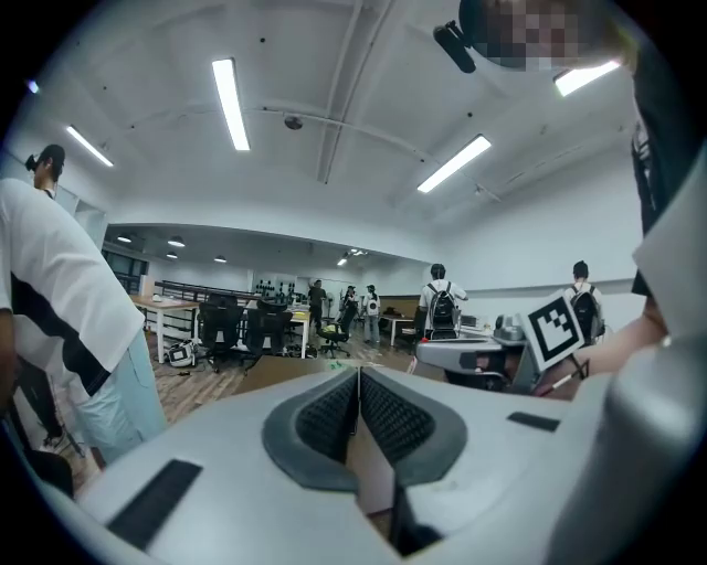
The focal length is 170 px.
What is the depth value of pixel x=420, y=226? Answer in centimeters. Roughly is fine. 375 cm
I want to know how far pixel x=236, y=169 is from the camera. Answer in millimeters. 2515 mm
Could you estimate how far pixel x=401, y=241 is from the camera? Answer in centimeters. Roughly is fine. 356 cm
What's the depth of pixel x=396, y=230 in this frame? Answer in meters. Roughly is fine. 3.53 m
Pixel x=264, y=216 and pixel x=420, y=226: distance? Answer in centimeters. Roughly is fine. 339 cm
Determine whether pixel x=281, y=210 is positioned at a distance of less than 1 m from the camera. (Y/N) N
